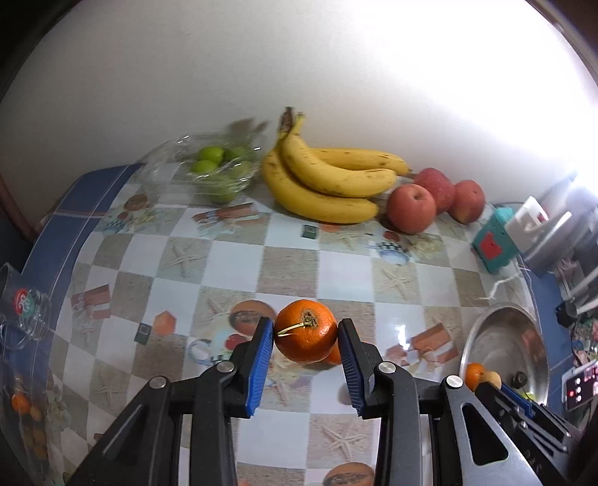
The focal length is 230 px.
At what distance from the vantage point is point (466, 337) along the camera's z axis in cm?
23.6

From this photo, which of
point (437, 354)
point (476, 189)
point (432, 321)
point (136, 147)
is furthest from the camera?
point (136, 147)

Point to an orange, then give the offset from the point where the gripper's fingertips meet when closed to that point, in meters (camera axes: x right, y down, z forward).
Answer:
(307,329), offset (0.002, -0.001, -0.016)

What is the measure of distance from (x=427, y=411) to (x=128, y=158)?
0.61 m

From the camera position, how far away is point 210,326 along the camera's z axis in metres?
0.23

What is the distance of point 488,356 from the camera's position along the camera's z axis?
0.22m

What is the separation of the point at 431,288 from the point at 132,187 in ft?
1.74

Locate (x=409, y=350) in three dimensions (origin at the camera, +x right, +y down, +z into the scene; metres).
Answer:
(0.120, 0.098, 0.226)

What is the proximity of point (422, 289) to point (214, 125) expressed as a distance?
425 mm

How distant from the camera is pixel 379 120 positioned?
0.31m

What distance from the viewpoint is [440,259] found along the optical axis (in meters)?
0.30

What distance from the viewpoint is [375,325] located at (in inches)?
9.42

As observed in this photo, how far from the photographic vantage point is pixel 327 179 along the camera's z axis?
0.896ft

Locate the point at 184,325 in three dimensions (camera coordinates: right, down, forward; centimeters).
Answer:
(-13.0, 6.8, 22.2)

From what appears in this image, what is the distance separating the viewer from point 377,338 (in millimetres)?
232

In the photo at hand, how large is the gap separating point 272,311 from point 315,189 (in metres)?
0.16

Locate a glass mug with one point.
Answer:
(26, 310)

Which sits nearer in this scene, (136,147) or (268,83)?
(268,83)

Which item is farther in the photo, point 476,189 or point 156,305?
point 476,189
